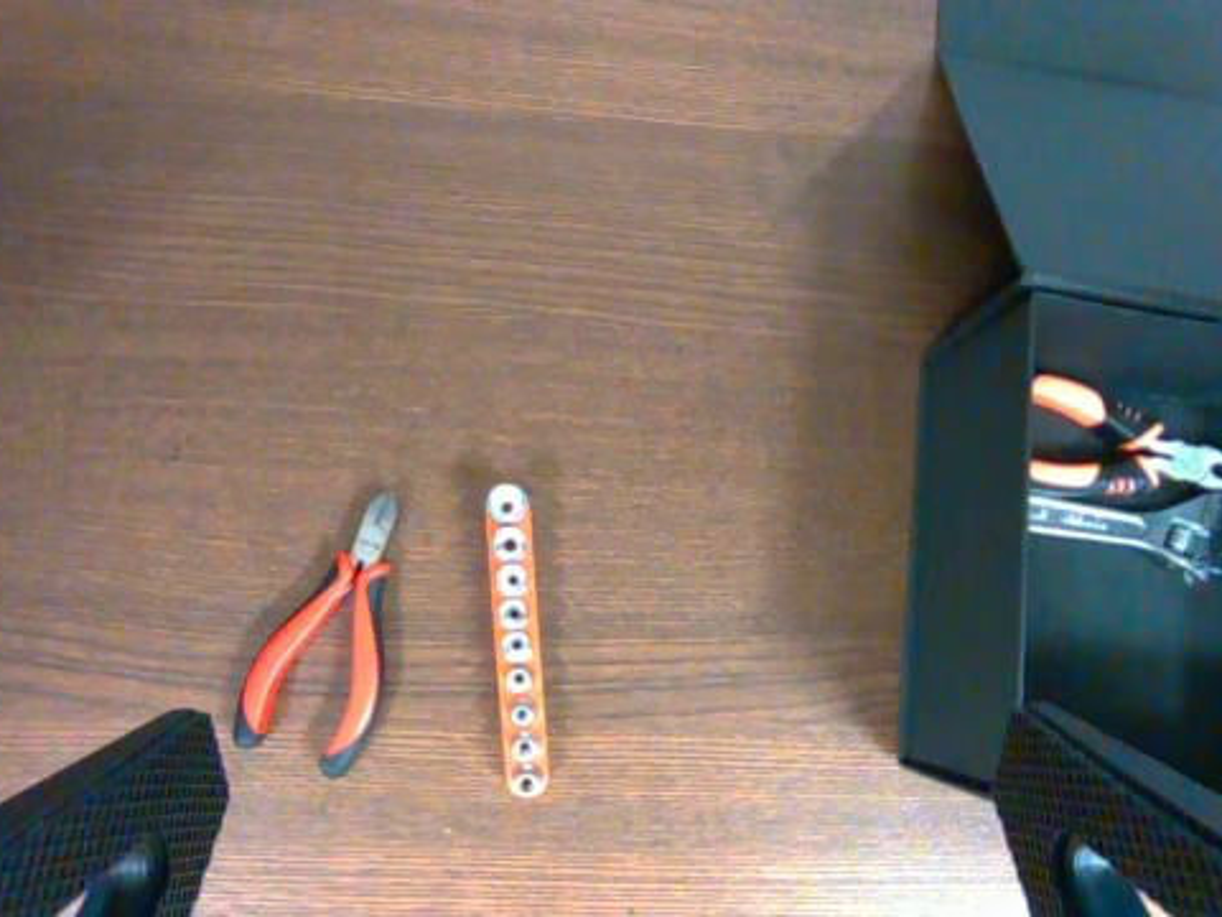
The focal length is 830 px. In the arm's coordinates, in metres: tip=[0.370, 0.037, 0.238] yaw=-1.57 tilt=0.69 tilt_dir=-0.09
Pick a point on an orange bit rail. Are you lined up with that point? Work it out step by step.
Orange bit rail: at (512, 643)
Spot straight below the gripper: (569, 683)
Offset right in the picture ≈ -0.023 m
Offset up in the picture ≈ 0.016 m
Picture right, in the arm's axes = (cos(yaw), sin(yaw)) = (cos(-1.57), sin(-1.57)) = (0.001, -1.000)
Picture up, in the arm's axes = (-sin(yaw), cos(yaw)) = (1.000, 0.001)
Move = offset right × picture right + offset up × picture up = -0.023 × (0.001, -1.000) + 0.016 × (1.000, 0.001) = (0.016, 0.023) m
New position = tip + move = (0.370, 0.037) + (0.016, 0.023) = (0.386, 0.060) m
Length of the move = √(0.016² + 0.023²) = 0.028 m
Lined up (within 0.02 m)? 0.028 ≥ 0.02, so no
